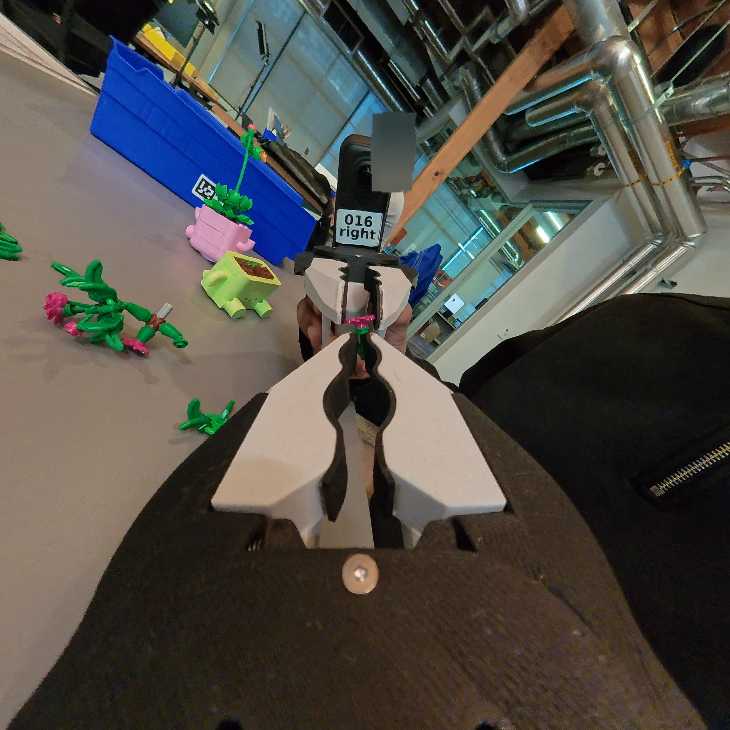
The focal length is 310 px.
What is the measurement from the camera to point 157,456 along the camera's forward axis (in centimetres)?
14.6

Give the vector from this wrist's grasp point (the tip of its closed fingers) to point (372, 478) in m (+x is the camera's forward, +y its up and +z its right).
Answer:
(0.122, -0.116, 0.007)

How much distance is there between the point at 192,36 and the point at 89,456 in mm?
5715

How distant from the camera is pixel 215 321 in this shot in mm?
267

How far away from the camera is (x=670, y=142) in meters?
2.03

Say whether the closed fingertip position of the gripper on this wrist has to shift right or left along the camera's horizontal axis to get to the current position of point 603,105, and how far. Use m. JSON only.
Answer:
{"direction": "right", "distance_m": 1.644}

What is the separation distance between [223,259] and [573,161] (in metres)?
4.42

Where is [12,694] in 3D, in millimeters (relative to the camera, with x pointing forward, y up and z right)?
(77, -83, -88)

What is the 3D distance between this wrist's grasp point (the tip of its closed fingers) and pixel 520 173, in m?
5.01

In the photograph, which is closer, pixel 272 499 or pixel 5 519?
pixel 272 499

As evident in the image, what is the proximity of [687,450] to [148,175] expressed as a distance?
2.050 feet

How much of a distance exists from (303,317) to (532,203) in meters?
4.42

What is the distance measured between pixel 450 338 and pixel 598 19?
2387 millimetres

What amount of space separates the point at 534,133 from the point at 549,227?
1.11 metres

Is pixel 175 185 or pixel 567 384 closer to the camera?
pixel 567 384

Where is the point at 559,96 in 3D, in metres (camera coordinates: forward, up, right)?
(2.350, 2.064, 1.492)

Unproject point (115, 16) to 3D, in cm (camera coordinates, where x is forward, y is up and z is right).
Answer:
(150.5, 171.3, -122.7)

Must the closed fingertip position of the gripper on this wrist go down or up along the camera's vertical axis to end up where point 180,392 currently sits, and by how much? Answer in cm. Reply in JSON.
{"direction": "down", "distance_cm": 3.1}

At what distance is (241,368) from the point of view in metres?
0.24

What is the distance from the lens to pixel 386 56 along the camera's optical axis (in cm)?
476.4

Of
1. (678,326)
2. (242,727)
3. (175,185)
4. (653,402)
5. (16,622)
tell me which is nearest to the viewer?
(242,727)

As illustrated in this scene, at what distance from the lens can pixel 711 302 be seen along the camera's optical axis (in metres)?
0.27

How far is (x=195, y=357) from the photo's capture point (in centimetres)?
21.6

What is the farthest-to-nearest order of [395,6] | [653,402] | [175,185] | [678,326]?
[395,6]
[175,185]
[678,326]
[653,402]

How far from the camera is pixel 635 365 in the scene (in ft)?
0.85

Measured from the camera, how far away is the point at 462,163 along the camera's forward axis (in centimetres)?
498.1

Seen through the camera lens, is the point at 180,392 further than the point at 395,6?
No
